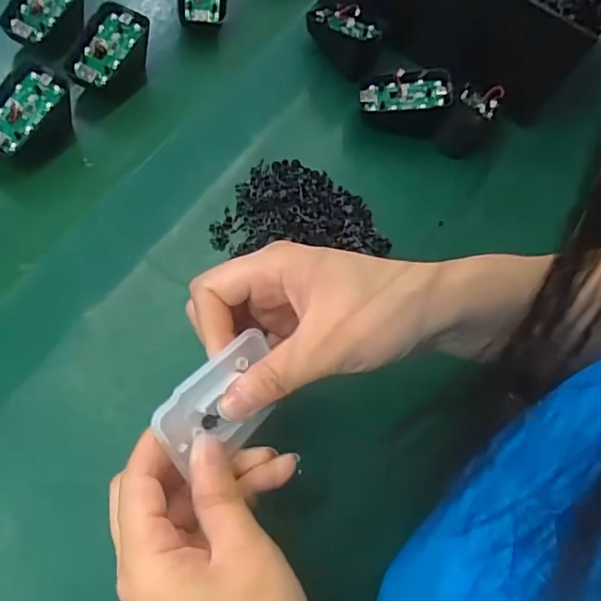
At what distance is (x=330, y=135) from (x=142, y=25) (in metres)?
0.168

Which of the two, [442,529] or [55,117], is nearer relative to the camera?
[442,529]

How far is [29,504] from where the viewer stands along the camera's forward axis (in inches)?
10.28

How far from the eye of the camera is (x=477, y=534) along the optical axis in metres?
0.212

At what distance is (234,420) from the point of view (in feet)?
0.782

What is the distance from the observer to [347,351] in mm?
235

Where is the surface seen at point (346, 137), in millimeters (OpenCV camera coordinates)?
(35, -132, 464)

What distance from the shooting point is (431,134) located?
0.469 meters

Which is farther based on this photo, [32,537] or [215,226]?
[215,226]

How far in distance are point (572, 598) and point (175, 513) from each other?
14.9 cm

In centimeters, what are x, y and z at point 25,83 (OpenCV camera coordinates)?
(-19.3, -15.2, 37.6)

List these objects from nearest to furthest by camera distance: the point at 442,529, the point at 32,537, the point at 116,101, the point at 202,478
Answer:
the point at 202,478 → the point at 442,529 → the point at 32,537 → the point at 116,101

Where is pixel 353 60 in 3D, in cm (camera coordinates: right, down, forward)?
(4.2, -20.0, 48.8)

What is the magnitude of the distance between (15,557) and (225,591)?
144 millimetres

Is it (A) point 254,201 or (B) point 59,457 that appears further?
(A) point 254,201

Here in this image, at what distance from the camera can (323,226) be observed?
15.43 inches

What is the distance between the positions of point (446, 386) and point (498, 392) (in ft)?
0.098

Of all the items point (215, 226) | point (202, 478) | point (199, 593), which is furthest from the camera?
point (215, 226)

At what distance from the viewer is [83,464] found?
279 mm

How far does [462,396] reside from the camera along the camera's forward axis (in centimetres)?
34.5

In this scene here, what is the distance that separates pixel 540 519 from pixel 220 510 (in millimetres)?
113

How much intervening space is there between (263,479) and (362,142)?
321mm

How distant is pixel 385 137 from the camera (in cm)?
47.6
